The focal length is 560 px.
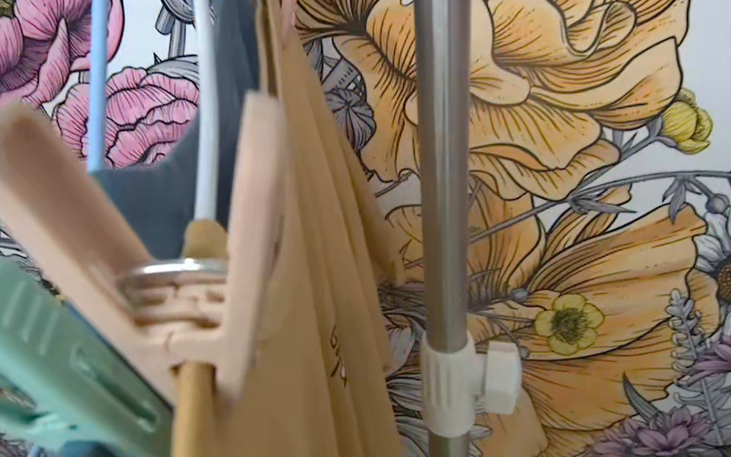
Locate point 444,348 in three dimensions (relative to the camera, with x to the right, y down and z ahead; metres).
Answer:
(0.036, 0.053, 0.257)

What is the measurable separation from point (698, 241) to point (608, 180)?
0.091 meters

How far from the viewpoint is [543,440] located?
0.595 m

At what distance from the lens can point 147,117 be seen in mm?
472

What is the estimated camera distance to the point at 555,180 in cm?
45.3

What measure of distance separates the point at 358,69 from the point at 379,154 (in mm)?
66

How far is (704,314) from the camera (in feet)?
1.622

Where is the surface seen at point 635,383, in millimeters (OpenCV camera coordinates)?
(258, 141, 541)

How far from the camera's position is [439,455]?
0.956 feet

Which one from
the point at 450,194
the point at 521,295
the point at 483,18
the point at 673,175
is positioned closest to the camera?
the point at 450,194

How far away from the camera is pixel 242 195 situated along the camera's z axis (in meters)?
0.080

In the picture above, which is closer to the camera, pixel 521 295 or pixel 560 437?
pixel 521 295

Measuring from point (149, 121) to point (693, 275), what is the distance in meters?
0.474

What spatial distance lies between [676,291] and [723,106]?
0.496ft

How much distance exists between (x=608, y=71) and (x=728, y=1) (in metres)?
0.075

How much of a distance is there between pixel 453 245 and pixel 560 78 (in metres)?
0.238

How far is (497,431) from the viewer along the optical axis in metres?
0.598

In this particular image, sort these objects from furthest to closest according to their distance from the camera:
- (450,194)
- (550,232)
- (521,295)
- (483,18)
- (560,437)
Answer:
(560,437)
(521,295)
(550,232)
(483,18)
(450,194)

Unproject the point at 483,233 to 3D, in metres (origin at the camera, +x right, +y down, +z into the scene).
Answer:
(0.099, 0.006, 0.484)

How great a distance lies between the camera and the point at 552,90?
421mm

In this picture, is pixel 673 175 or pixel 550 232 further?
pixel 550 232

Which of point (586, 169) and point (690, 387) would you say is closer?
point (586, 169)

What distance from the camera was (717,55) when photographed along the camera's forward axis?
0.396 metres
